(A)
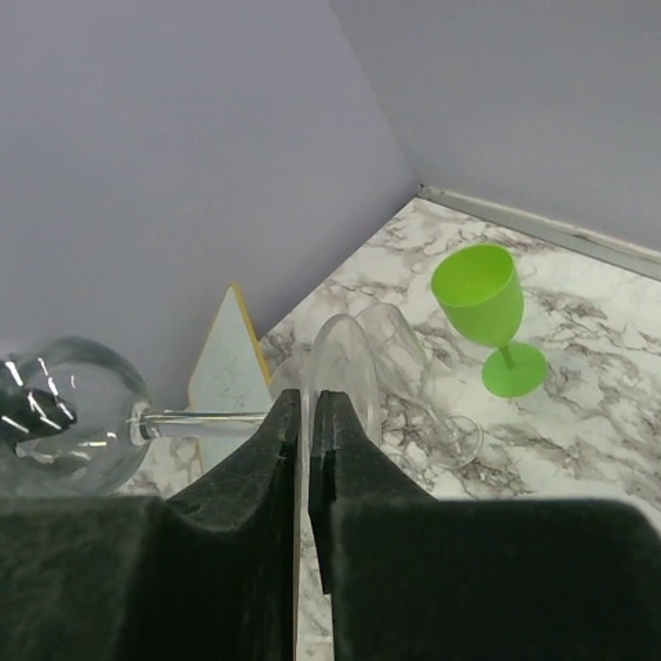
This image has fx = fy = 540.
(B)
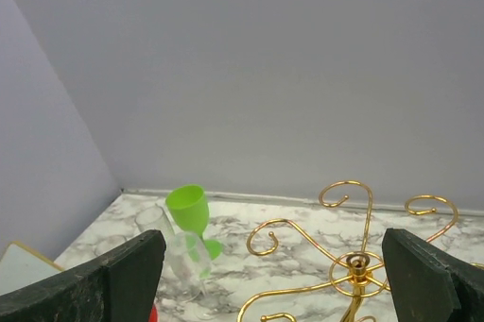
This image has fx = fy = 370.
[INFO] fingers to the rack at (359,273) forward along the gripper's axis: 8 centimetres
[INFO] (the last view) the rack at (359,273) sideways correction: right 7 centimetres
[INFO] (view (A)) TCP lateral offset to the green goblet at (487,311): right 15 centimetres
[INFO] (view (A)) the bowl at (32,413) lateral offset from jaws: left 11 centimetres
